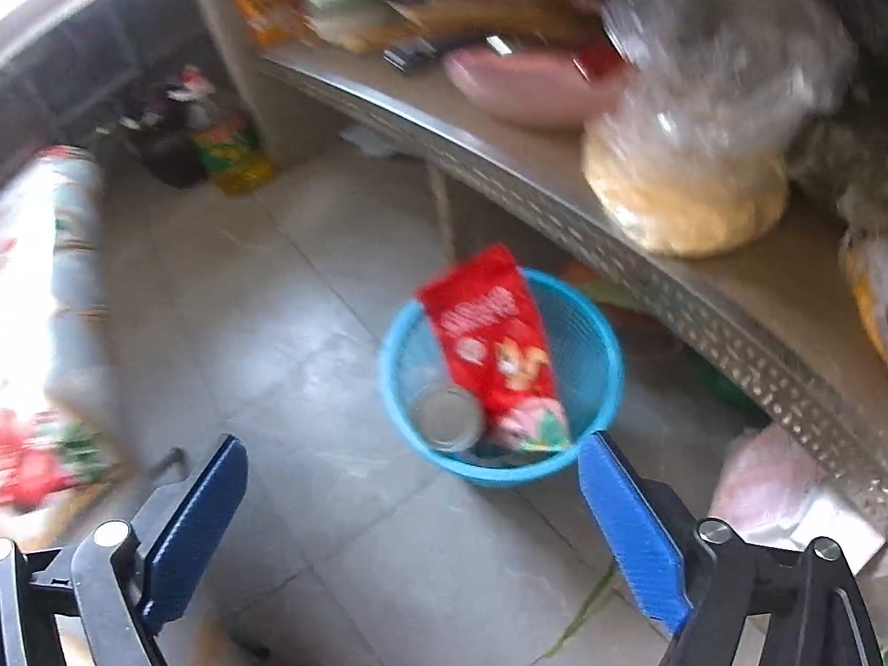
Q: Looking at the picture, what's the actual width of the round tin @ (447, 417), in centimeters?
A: Roughly 7.3 centimeters.
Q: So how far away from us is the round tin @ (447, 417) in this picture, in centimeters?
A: Roughly 42.8 centimeters.
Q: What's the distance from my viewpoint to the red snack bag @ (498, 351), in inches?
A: Roughly 18.0 inches.
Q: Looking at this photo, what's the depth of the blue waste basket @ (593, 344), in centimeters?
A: Roughly 48.2 centimeters.
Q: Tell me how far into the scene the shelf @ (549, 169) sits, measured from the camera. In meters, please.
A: Roughly 0.409 meters.
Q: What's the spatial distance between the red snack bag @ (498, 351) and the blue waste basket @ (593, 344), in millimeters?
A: Roughly 120 millimeters.
